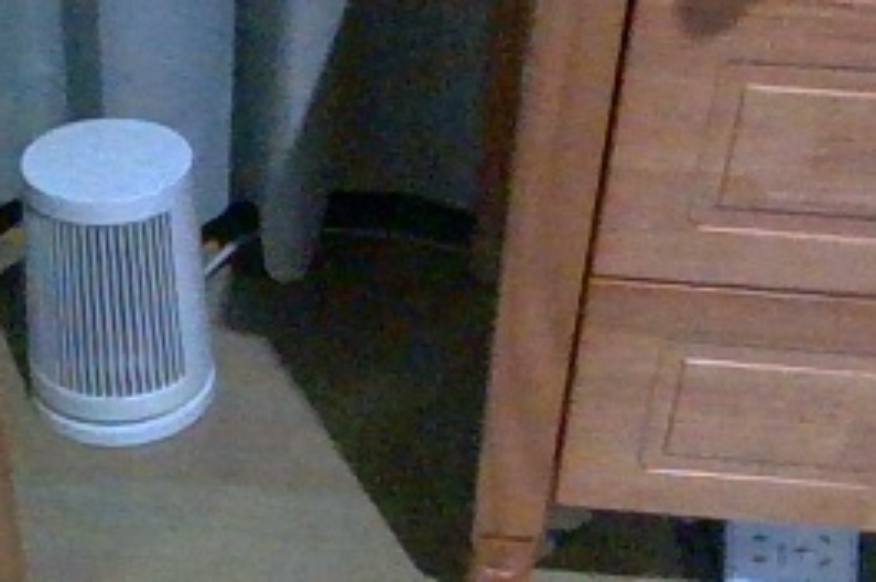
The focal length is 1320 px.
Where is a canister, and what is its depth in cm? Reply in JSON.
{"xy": [114, 276], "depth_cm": 84.3}
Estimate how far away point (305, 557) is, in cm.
83.1
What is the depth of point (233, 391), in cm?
96.7
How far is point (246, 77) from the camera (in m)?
0.980
